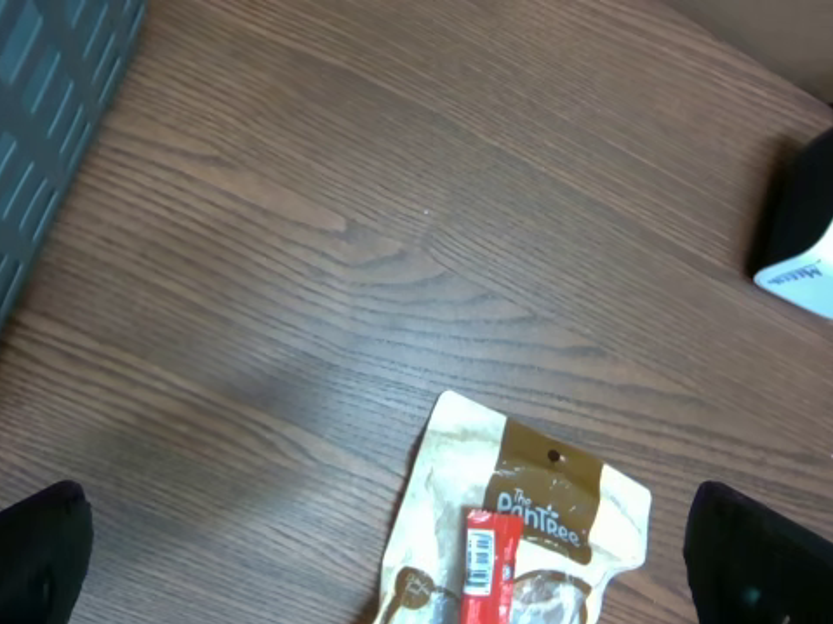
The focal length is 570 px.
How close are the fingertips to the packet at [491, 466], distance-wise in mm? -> 244 millimeters.
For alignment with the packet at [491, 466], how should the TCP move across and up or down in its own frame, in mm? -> 65 millimeters to the right and 149 millimeters down.
